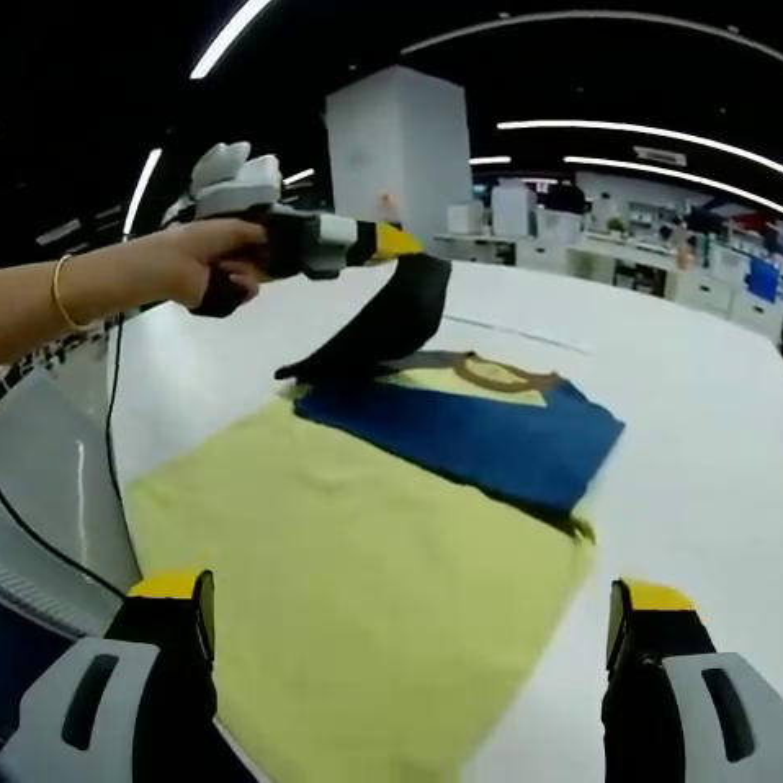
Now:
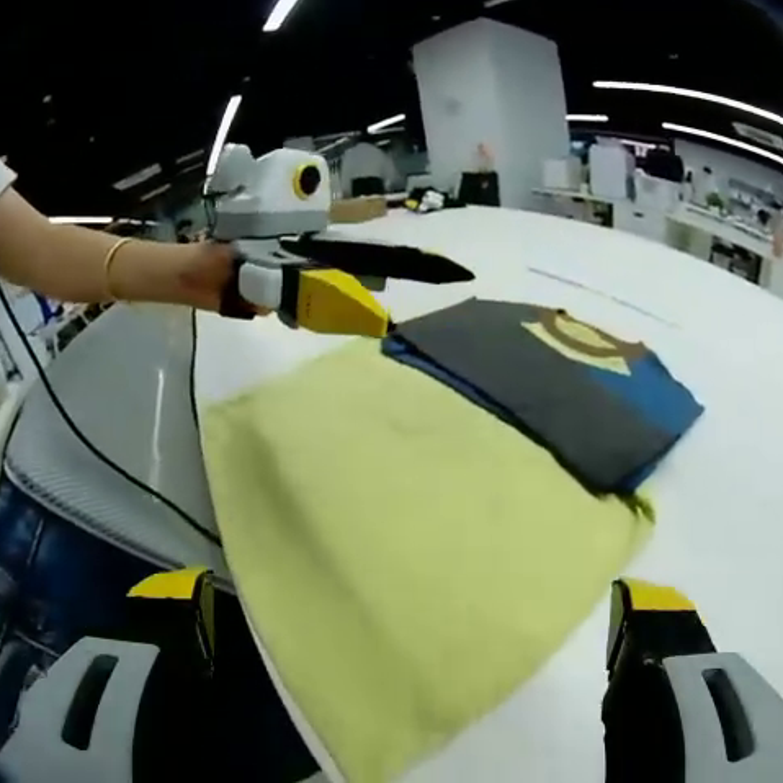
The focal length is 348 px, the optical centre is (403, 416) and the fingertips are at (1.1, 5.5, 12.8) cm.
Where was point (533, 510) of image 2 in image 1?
[472, 550]
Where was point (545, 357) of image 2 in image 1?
[459, 400]
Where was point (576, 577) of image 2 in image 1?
[530, 607]
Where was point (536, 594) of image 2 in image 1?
[492, 630]
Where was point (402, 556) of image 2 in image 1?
[347, 613]
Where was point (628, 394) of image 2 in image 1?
[547, 424]
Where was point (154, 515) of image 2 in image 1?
[87, 597]
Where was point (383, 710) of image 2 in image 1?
[363, 767]
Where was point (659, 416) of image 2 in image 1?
[582, 439]
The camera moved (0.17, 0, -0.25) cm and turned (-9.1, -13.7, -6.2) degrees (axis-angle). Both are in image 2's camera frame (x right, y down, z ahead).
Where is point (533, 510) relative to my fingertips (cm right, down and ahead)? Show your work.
Same point in image 1: (472, 550)
Lens distortion: too large to triangulate
Depth ≈ 20.2 cm
Right of the camera ≈ 8.1 cm
Down from the camera ≈ 5.9 cm
Offset = (right, down, depth) - fingertips = (8.1, 5.9, 20.2) - (1.1, 5.5, 12.8) = (7.0, 0.4, 7.4) cm
Would the fingertips close on that exact spot? no
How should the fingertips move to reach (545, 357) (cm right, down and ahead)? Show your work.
Same point in image 1: (459, 400)
Lens distortion: too large to triangulate
Depth ≈ 33.2 cm
Right of the camera ≈ 14.4 cm
Down from the camera ≈ -6.1 cm
Offset = (right, down, depth) - fingertips = (14.4, -6.1, 33.2) - (1.1, 5.5, 12.8) = (13.3, -11.6, 20.4) cm
Would the fingertips close on that exact spot? no
